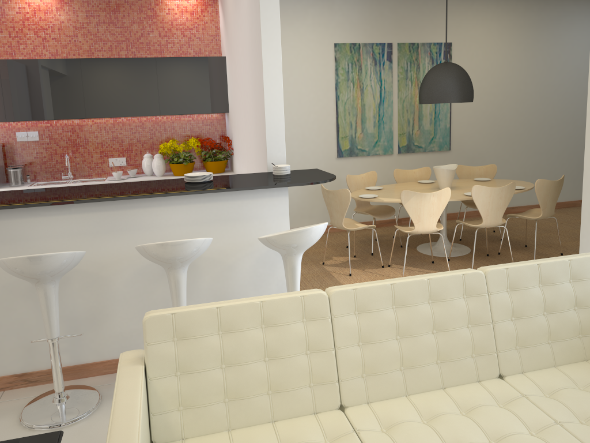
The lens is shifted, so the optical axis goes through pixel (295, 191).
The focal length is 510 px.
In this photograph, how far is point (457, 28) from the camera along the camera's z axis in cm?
712

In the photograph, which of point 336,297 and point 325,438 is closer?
point 325,438

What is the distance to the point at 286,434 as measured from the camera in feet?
6.65

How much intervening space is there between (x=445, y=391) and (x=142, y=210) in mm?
2133

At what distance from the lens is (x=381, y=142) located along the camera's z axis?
7055 mm

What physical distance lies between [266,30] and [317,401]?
2.85 m

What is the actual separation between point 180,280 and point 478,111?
18.8ft

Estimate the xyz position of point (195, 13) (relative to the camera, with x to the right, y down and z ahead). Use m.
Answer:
(-1.21, -2.16, 6.20)

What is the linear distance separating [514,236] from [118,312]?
5.05 meters

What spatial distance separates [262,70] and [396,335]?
2488 mm

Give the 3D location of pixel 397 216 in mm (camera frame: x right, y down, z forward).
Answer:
(1329, 318, 6590)

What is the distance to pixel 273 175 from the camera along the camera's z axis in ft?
12.9

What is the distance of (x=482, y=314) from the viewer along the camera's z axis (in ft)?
7.84

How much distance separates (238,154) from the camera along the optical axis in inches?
222

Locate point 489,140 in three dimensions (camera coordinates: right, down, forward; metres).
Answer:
(2.87, -0.75, 7.52)

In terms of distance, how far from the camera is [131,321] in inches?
135

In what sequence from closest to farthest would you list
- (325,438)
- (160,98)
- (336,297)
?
1. (325,438)
2. (336,297)
3. (160,98)

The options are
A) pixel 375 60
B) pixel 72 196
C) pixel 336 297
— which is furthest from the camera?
pixel 375 60

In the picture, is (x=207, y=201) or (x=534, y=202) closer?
(x=207, y=201)

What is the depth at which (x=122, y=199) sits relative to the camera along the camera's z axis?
10.5 ft

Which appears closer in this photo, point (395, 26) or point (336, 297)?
point (336, 297)

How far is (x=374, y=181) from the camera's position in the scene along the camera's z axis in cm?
640

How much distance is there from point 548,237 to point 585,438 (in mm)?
4922
